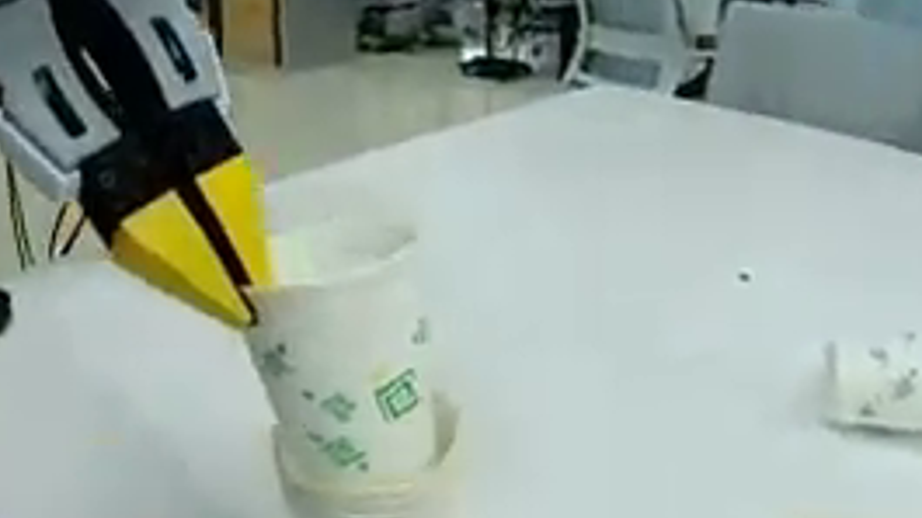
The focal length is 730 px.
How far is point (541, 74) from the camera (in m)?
4.998
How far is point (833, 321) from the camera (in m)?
0.539
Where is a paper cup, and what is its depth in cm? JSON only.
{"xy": [339, 338], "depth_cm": 21.7}
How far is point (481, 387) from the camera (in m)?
0.465
